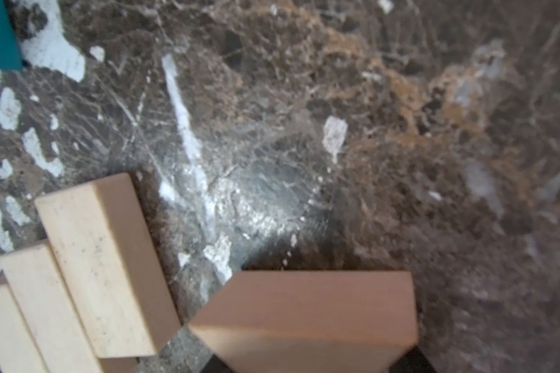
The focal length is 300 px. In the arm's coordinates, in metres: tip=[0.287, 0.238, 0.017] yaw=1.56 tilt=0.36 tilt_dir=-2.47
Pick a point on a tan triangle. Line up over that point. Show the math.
Tan triangle: at (306, 325)
Where the gripper would land: (316, 352)
Gap right in the picture ≈ 0.002 m
Gap up in the picture ≈ 0.022 m
Picture right, in the arm's axes = (cos(yaw), sin(yaw)) = (cos(1.56), sin(1.56)) = (0.011, 1.000)
Picture up, in the arm's axes = (-sin(yaw), cos(yaw)) = (-1.000, 0.011)
Move = gap right × picture right + gap up × picture up = 0.002 × (0.011, 1.000) + 0.022 × (-1.000, 0.011) = (-0.022, 0.002) m
Goal = tip + move = (0.287, 0.238) + (-0.022, 0.002) = (0.265, 0.240) m
Distance to move = √((-0.022)² + 0.002²) = 0.022 m
Lined up before the move (within 0.02 m)? 0.022 ≥ 0.02, so no
